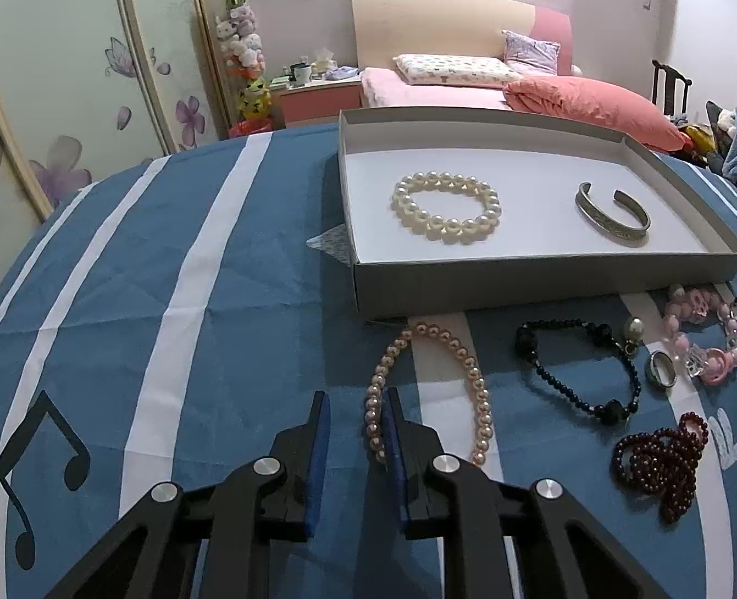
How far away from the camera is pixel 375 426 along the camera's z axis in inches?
4.71

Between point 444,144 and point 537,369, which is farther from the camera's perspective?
point 444,144

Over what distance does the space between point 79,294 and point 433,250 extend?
0.25 meters

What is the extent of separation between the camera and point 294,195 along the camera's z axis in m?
0.23

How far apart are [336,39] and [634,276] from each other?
2.14m

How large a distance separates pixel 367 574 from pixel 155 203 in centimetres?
31.0

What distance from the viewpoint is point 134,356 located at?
14.5 centimetres

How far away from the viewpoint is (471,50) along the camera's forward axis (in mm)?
1609

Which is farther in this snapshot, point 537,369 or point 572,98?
point 572,98

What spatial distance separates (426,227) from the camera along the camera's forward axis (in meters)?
0.19

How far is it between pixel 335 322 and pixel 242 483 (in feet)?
0.31

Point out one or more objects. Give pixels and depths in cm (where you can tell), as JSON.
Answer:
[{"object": "pink pearl necklace", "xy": [428, 393]}, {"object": "white pearl bracelet", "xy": [446, 208]}, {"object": "silver cuff", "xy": [611, 223], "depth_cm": 18.8}, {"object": "grey tray", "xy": [549, 281], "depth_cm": 13.9}]

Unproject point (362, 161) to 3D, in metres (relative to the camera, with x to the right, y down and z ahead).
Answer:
(-0.004, -0.111, 0.257)

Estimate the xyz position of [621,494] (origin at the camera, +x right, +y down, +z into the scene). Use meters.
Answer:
(0.104, 0.076, 0.091)

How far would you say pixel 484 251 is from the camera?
180 millimetres

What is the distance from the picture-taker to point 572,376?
12.9 centimetres

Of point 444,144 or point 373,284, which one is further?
point 444,144

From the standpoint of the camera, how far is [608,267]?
0.14 meters
